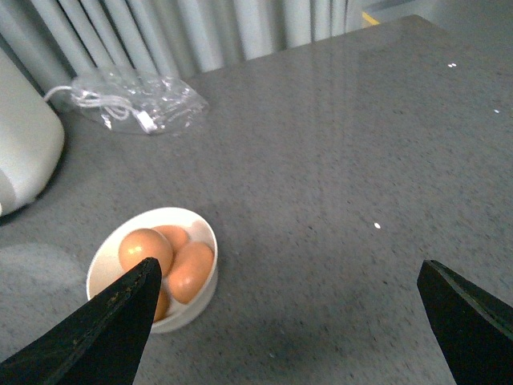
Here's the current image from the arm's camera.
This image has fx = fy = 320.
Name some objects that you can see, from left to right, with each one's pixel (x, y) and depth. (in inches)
1. white cylindrical object: [47, 140]; 17.1 in
2. white bowl: [105, 268]; 11.5 in
3. white cable: [119, 107]; 20.2 in
4. clear plastic bag: [128, 100]; 20.0 in
5. white cylindrical object: [197, 15]; 21.1 in
6. white cylindrical object: [257, 29]; 22.7 in
7. white cylindrical object: [297, 17]; 22.8 in
8. white cylindrical object: [325, 15]; 23.0 in
9. white cylindrical object: [339, 11]; 23.1 in

